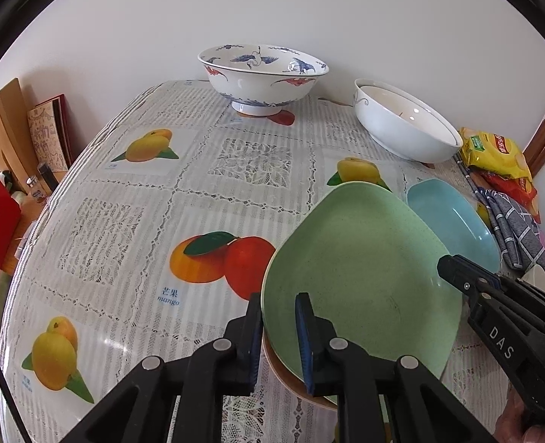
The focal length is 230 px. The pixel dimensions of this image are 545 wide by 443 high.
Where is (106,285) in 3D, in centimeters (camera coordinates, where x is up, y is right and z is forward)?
(-4.6, -12.9, 14.2)

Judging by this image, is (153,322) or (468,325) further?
(468,325)

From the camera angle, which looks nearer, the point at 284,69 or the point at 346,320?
the point at 346,320

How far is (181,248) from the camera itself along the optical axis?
17.1 centimetres

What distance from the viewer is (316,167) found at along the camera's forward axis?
247mm

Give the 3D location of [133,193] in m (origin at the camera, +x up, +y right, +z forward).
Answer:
(0.029, -0.134, 0.196)

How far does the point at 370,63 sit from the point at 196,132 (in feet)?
1.113

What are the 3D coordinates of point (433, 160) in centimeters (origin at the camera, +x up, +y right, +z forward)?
(9.3, 22.6, 26.6)

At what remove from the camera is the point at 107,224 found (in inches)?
6.81

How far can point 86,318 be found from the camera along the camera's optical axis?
0.123 m

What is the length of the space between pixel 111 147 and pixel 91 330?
22.2cm

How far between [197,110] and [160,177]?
0.145 metres

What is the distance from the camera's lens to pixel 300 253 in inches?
5.34

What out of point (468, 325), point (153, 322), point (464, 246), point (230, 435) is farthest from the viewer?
point (464, 246)

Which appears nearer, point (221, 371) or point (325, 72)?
point (221, 371)

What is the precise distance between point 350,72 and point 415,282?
39.0cm

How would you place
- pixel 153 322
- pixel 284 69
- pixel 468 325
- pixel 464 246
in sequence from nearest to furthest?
pixel 153 322 → pixel 468 325 → pixel 464 246 → pixel 284 69

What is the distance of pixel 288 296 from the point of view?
12.1 cm

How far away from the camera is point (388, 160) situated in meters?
0.286

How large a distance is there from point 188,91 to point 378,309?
412 mm

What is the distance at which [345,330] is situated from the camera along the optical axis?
12.4 cm

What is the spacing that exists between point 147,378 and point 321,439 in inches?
4.95

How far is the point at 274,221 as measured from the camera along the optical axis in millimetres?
198
